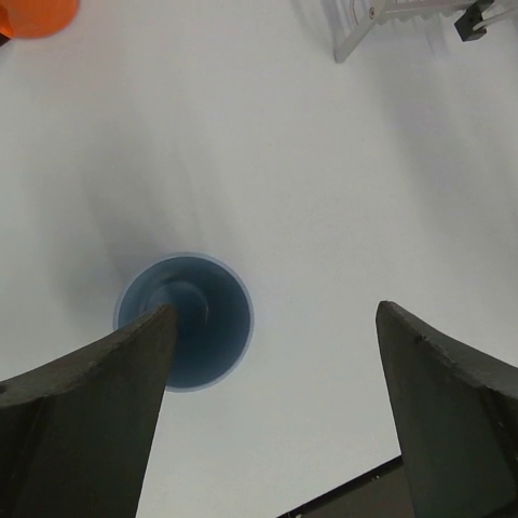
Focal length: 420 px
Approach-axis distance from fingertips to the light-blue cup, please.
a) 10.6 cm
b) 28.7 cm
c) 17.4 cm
a) 10.6 cm
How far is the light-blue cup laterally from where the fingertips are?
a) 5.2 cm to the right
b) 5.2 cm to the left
b) 5.2 cm to the left
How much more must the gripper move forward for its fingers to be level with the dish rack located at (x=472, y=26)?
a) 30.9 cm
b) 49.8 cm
a) 30.9 cm
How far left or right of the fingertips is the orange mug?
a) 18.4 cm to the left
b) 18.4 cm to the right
a) 18.4 cm to the left
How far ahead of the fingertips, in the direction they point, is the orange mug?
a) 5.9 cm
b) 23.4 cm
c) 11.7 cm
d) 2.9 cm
b) 23.4 cm
